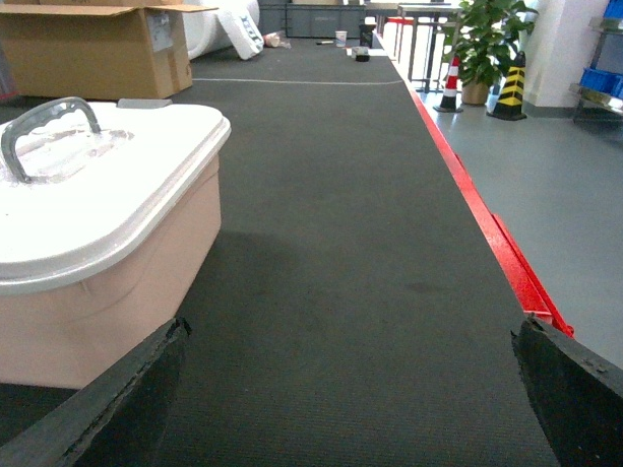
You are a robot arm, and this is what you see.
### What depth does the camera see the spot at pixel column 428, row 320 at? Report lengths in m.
0.414 metres.

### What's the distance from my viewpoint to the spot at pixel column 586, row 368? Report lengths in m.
0.077 metres.

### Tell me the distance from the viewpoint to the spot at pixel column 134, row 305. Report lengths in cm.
31.1 centimetres.

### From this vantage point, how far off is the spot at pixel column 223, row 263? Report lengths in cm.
49.8 centimetres.

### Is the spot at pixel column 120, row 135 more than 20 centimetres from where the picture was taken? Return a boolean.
True

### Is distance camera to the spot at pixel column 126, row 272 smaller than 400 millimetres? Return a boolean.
True

